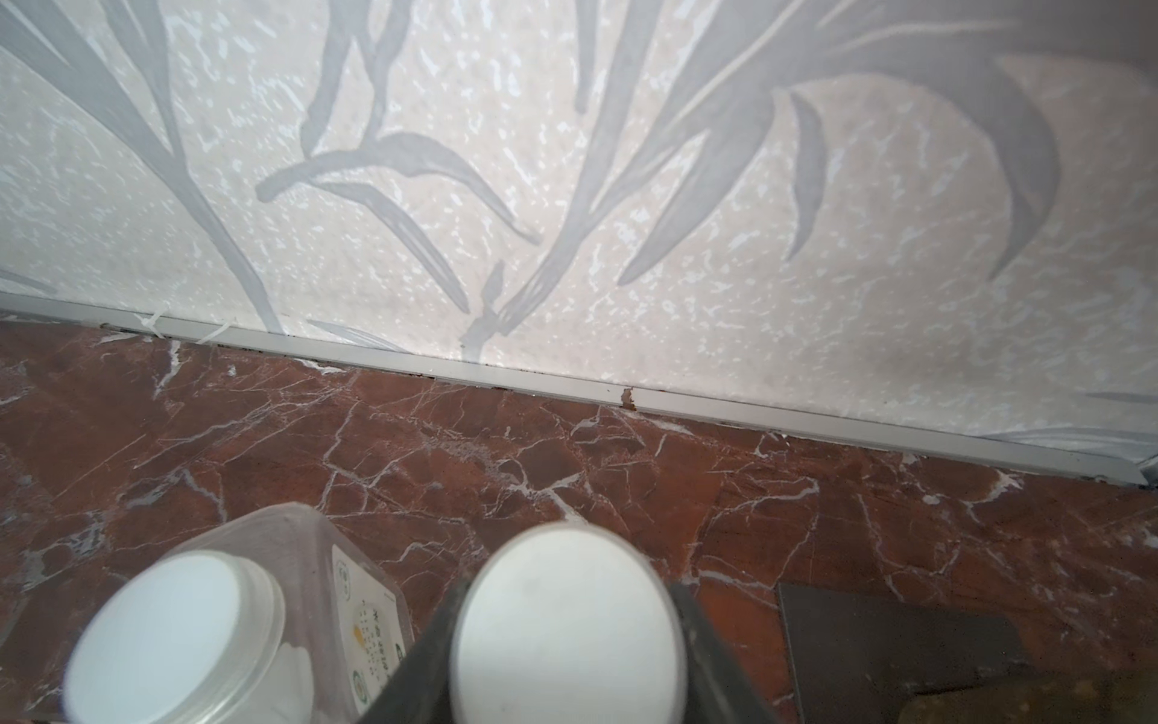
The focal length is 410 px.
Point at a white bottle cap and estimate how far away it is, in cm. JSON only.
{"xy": [569, 639], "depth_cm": 6.7}
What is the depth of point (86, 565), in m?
0.264
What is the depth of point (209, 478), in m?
0.301
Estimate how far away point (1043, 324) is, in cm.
28.3
